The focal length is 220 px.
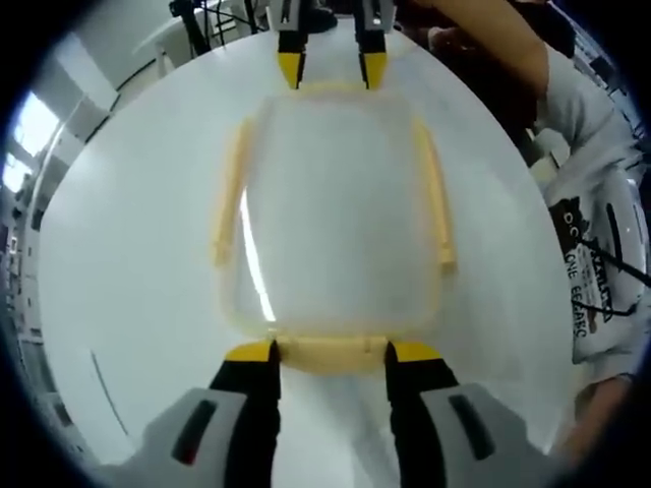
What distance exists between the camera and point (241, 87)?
17.3cm

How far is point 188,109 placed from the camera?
0.559 ft

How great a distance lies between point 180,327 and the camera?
119 millimetres

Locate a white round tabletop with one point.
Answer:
(121, 275)

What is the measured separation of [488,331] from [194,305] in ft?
0.692

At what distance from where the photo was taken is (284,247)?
0.432 ft

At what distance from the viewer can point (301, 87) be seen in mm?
168

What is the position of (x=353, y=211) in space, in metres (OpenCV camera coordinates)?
(0.015, -0.020, 0.136)

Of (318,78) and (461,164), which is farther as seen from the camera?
(318,78)

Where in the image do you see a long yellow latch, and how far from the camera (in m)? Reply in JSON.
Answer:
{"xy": [232, 193], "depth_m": 0.141}

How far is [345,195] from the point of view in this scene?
13.9cm

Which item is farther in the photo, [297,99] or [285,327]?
[297,99]

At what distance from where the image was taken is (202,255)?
0.131m

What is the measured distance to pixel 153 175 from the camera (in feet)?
0.493

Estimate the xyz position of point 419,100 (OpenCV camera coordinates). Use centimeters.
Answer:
(8.8, -14.1, 16.4)

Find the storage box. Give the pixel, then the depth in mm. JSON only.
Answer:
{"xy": [332, 212], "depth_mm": 136}

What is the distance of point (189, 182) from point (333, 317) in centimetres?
15.3

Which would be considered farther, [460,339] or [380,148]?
[380,148]

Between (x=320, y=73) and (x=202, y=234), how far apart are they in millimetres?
194
